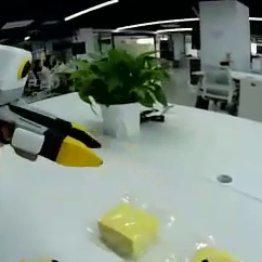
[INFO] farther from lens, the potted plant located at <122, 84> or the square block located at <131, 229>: The potted plant
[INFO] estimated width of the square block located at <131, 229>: 95 millimeters
